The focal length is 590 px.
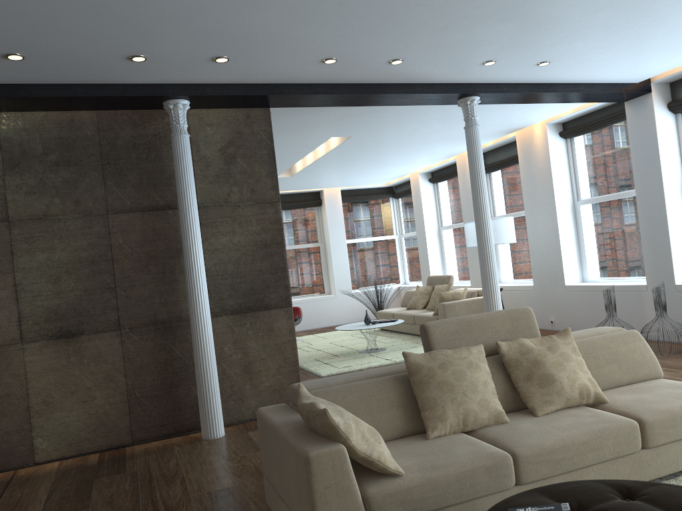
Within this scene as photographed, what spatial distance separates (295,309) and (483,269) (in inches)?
222

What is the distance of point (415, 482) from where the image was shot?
8.53 ft

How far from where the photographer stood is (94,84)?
15.4 ft

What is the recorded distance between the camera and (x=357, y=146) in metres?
8.52

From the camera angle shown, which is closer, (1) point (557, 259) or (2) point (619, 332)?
(2) point (619, 332)

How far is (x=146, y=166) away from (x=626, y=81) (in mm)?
5191

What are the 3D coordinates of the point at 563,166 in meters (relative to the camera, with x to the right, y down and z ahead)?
(3.19, -1.28, 8.49)

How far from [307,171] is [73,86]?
5764 millimetres

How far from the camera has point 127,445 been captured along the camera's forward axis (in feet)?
16.5

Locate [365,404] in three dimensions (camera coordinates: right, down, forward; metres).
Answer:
(0.13, 0.80, 3.16)

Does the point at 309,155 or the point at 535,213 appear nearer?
the point at 535,213

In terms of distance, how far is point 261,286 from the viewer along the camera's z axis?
18.1ft

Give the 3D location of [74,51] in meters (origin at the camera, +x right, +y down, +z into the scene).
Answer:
(-1.82, -1.39, 4.03)

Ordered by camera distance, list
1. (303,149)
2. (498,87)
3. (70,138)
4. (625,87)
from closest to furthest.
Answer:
(70,138) → (498,87) → (625,87) → (303,149)

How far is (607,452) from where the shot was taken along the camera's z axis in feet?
9.70

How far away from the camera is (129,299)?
5107 millimetres

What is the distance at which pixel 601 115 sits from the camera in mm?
7846

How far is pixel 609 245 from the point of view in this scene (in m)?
8.01

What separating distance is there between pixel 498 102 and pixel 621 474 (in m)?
4.40

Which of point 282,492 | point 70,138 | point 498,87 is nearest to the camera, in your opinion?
point 282,492

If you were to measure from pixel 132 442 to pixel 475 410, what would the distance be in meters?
3.24

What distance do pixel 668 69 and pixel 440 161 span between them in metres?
4.84

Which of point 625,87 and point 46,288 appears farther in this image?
point 625,87
